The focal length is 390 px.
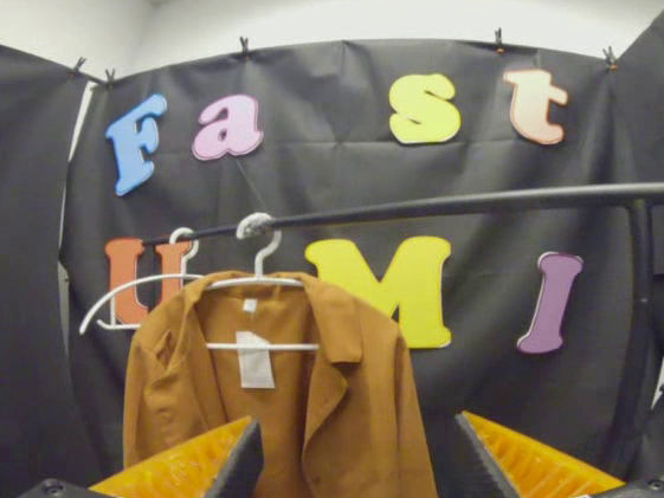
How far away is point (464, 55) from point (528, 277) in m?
0.850

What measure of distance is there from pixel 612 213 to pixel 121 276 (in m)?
1.462

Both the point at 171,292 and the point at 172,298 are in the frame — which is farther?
the point at 171,292

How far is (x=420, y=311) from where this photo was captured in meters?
0.908

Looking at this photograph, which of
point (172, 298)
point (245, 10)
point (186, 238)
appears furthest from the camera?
point (245, 10)

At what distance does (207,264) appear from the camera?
40.24 inches

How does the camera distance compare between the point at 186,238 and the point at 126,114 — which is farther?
the point at 126,114

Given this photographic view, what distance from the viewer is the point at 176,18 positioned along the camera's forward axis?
5.770ft

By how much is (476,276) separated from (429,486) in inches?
23.91

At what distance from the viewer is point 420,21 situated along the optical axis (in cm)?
137.9

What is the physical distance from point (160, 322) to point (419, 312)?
626mm

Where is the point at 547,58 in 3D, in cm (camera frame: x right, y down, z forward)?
(74.2, -78.7, 103.2)

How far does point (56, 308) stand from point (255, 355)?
0.898 metres

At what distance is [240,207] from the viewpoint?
1.039 metres

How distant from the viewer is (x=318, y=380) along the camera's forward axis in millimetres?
464

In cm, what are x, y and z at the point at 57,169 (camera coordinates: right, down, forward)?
(-92.4, -31.9, 101.2)

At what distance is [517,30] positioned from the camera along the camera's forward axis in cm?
125.2

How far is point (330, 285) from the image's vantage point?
49.6cm

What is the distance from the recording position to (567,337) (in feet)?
2.755

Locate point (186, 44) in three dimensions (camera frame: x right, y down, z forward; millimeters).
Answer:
(-789, -1251, 1658)

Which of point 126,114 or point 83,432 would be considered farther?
point 126,114

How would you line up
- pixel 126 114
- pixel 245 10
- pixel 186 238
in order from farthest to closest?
pixel 245 10
pixel 126 114
pixel 186 238

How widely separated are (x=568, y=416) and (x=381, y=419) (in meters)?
0.729
